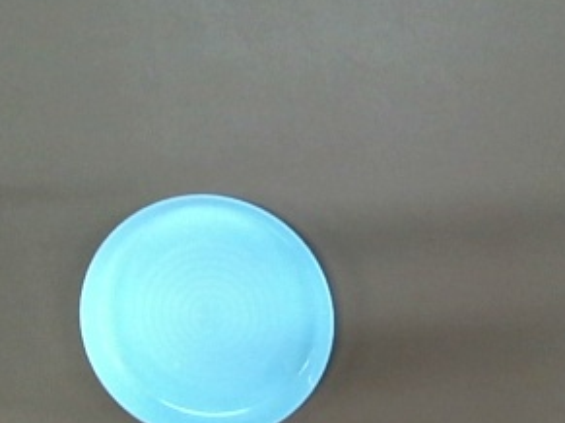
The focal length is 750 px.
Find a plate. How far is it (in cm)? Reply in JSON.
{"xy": [206, 309], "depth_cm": 55.3}
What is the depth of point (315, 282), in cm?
54.3
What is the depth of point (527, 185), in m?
0.535
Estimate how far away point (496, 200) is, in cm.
53.8
